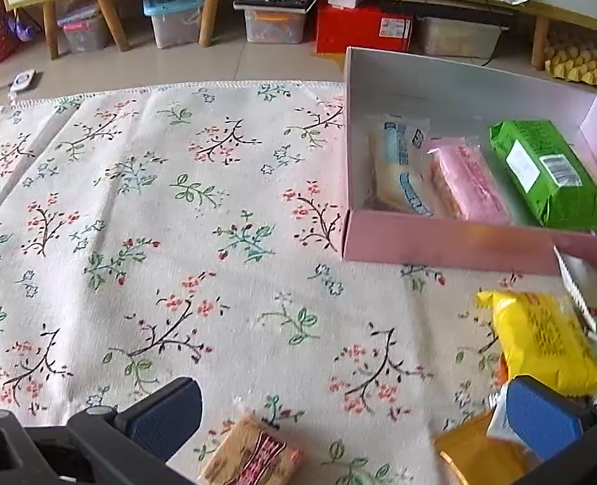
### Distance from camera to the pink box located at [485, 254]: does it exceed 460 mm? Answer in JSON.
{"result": false}

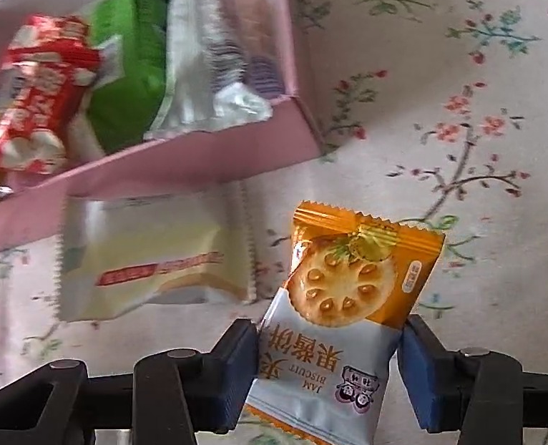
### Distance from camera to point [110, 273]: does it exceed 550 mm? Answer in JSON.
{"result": false}

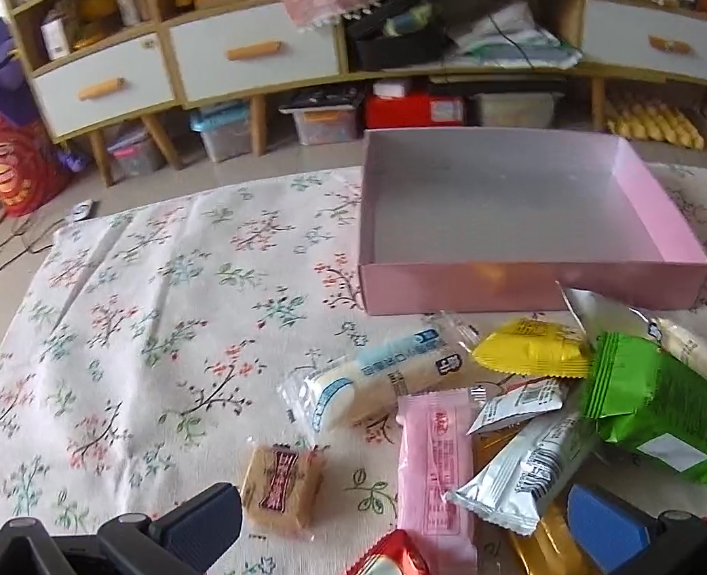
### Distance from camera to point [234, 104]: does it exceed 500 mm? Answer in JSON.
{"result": true}

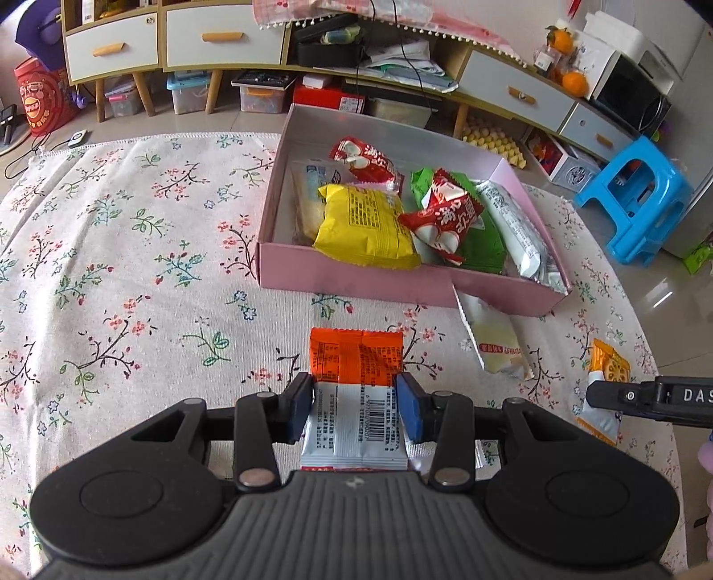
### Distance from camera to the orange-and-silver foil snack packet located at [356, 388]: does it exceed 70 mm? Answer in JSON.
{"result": true}

